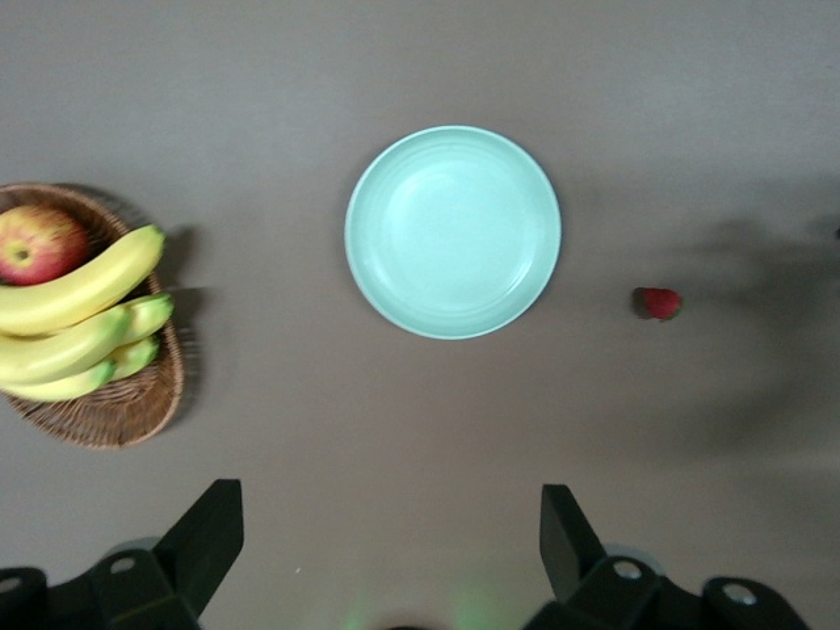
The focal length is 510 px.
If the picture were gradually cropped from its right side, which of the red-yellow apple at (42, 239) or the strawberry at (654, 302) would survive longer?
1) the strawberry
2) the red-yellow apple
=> 2) the red-yellow apple
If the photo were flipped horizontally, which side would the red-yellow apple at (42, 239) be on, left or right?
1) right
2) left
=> 1) right
